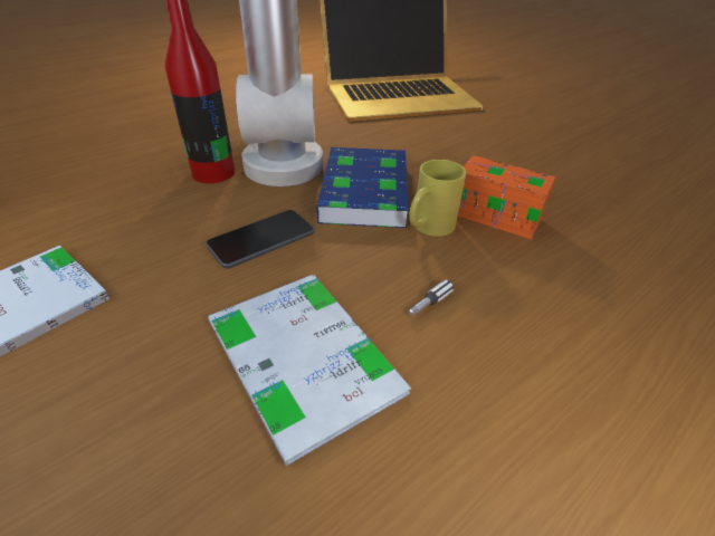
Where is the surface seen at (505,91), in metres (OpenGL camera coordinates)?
(0.388, 0.464, -1.165)

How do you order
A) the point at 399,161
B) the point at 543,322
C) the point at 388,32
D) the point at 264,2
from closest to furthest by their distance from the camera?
the point at 543,322 → the point at 264,2 → the point at 399,161 → the point at 388,32

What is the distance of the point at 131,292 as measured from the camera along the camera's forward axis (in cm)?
56.9

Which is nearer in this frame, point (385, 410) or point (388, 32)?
point (385, 410)

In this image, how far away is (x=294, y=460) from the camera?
1.330ft

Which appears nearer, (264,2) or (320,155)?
(264,2)

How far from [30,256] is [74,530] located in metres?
0.41

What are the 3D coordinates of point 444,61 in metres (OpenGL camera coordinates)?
(0.232, 0.553, -1.193)

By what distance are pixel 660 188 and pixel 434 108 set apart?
0.49 meters

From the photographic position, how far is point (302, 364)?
1.563 feet

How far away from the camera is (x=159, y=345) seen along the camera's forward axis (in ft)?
1.65

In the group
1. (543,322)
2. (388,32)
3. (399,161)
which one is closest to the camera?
(543,322)

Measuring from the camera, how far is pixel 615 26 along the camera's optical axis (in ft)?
5.76

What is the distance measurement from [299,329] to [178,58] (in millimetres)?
447

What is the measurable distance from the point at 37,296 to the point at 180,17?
0.42m

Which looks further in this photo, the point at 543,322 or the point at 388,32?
the point at 388,32

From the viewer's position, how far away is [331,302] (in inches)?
21.61

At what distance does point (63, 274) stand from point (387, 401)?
445 millimetres

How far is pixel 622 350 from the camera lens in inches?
20.17

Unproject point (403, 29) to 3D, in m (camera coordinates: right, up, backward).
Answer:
(0.119, 0.614, -1.145)

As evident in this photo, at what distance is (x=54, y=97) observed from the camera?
1.07 metres

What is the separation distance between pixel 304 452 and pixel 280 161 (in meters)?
0.51

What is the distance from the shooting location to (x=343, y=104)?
1.04m
